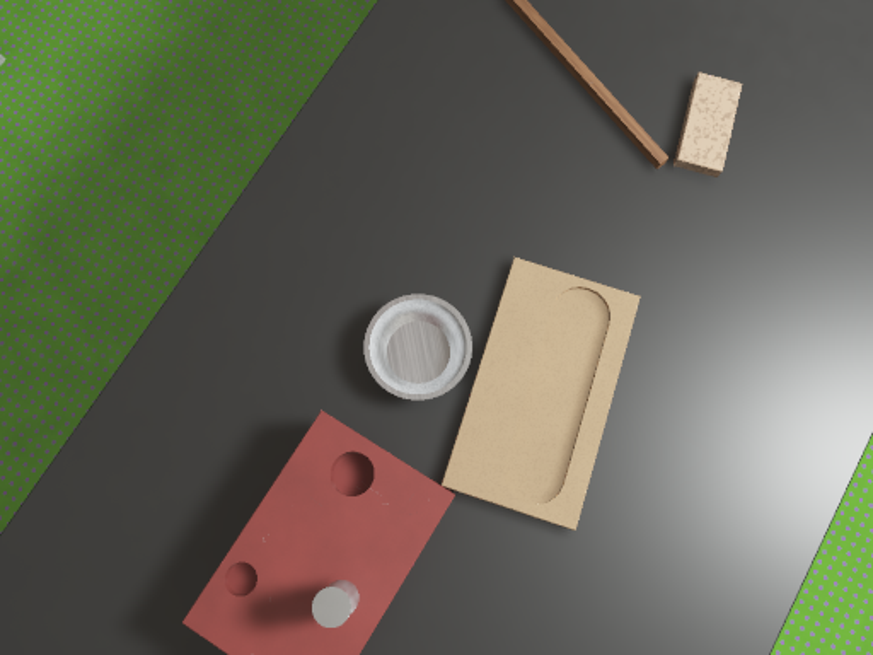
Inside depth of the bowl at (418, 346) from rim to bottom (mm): 23
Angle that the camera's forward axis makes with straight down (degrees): 13
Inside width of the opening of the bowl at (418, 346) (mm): 76
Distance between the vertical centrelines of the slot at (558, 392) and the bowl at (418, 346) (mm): 116
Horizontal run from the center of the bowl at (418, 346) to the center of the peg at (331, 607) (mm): 190
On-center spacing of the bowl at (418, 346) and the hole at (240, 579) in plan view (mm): 209
